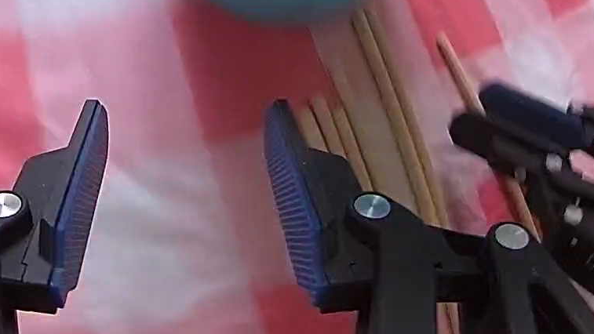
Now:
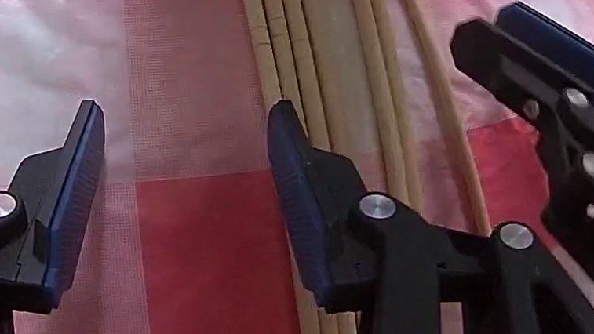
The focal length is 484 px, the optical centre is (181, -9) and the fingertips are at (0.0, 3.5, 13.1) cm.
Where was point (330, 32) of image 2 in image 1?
[373, 143]
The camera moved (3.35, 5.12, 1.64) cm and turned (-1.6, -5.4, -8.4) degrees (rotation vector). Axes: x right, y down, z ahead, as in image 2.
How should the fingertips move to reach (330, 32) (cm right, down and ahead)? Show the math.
In image 1: (373, 143)
Lens distortion: too large to triangulate
Depth by eye ≈ 15.1 cm
Right of the camera ≈ 4.8 cm
Down from the camera ≈ 1.3 cm
Offset = (right, down, depth) - fingertips = (4.8, 1.3, 15.1) - (0.0, 3.5, 13.1) = (4.8, -2.2, 2.0) cm
Between the fingers? no
